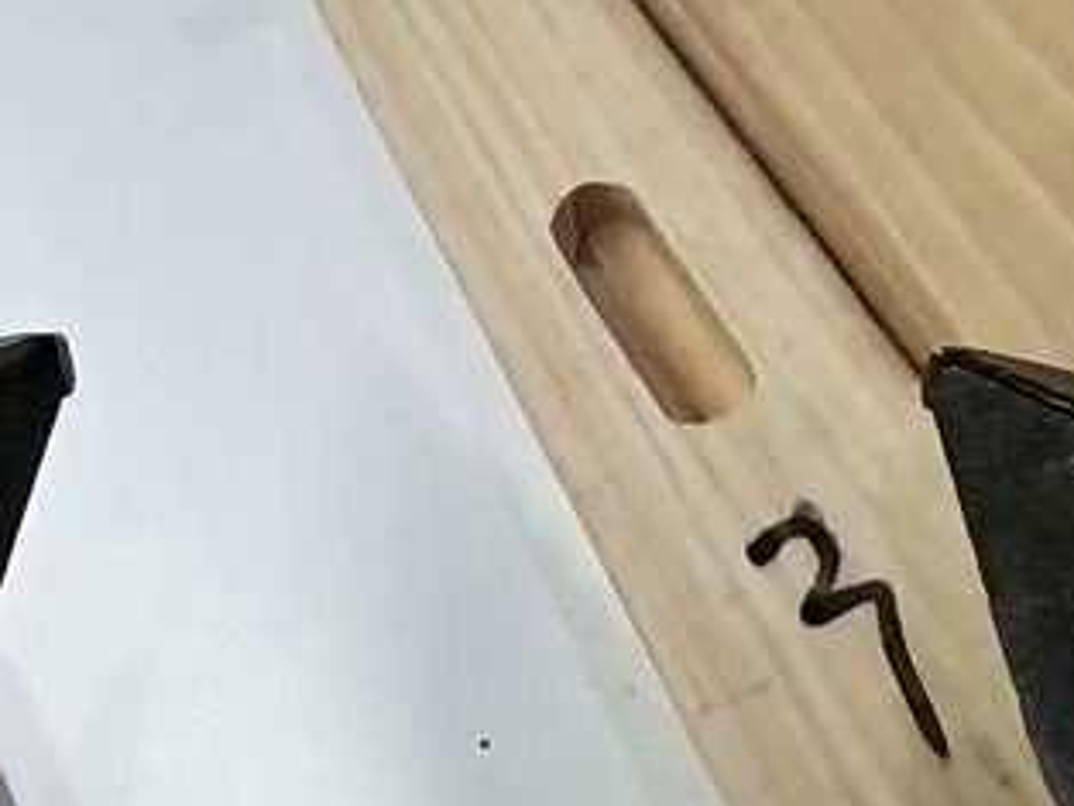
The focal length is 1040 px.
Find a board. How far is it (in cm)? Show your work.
Position in the image: (615, 200)
Edges: (560, 473), (866, 316)
Size in the image = √((866 - 560)² + (473 - 316)²) = 344 px
Physical size ≈ 4.0 cm
Depth = focal length · physical size / size in the image = 1040 · 4.0 / 344 = 12.1 cm
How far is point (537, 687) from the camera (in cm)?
12.6
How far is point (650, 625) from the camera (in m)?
0.110
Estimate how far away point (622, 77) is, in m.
0.137
